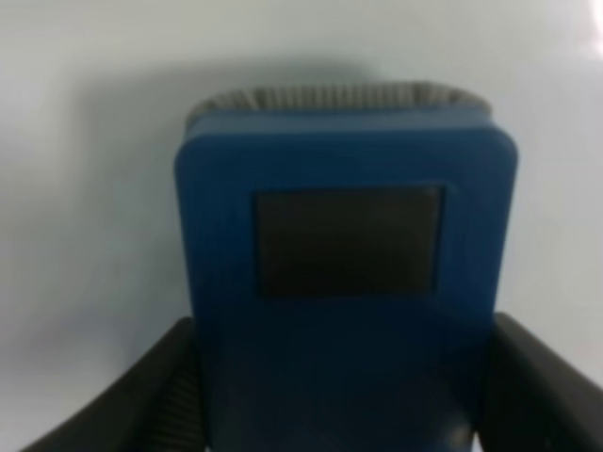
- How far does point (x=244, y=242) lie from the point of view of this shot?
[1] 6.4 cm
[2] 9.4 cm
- 2
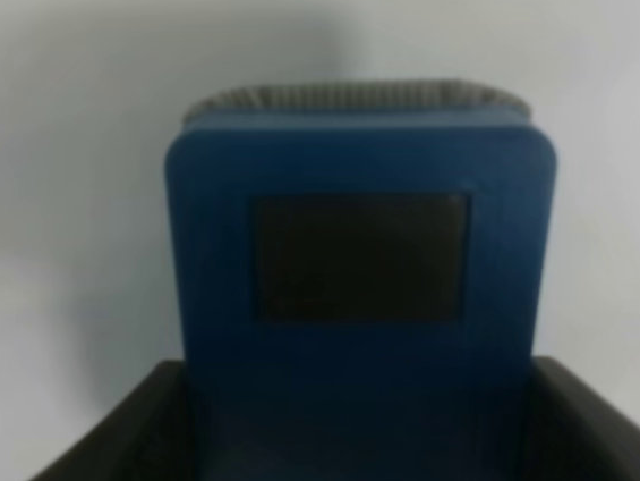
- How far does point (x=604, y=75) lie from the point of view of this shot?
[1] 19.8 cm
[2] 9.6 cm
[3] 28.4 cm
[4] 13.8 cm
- 4
